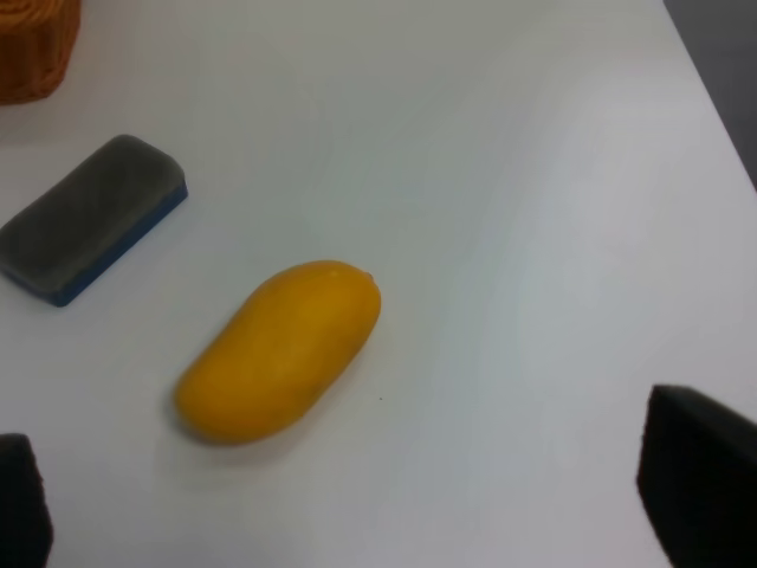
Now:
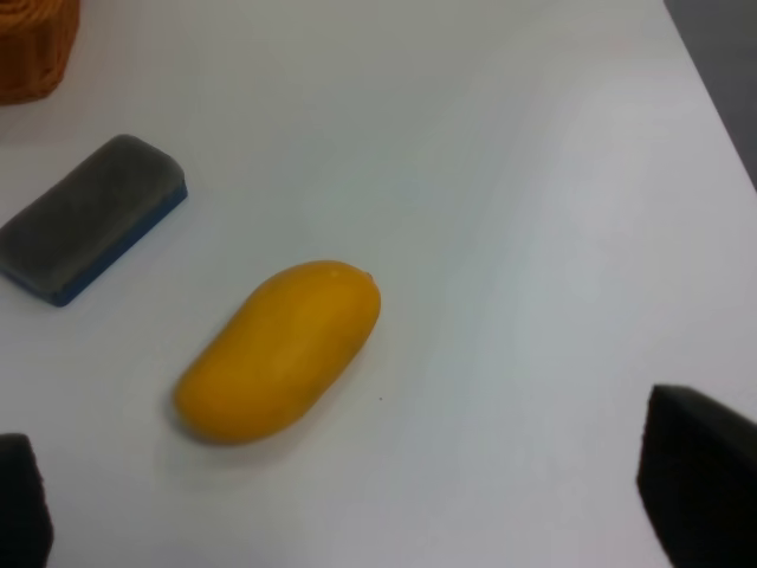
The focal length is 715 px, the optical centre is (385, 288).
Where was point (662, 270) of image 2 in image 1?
[582, 27]
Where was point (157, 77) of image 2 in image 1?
out of view
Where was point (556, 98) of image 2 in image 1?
out of view
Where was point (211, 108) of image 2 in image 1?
out of view
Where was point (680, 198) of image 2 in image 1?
out of view
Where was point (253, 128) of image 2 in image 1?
out of view
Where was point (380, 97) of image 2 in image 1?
out of view
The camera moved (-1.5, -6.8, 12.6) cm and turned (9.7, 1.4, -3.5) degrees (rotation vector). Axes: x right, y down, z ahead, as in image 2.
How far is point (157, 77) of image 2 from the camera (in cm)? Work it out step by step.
Same point in image 1: out of view, so can't triangulate
Depth by eye ≈ 37.1 cm
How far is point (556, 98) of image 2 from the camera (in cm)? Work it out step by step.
Same point in image 1: out of view, so can't triangulate
Depth by eye ≈ 40.4 cm
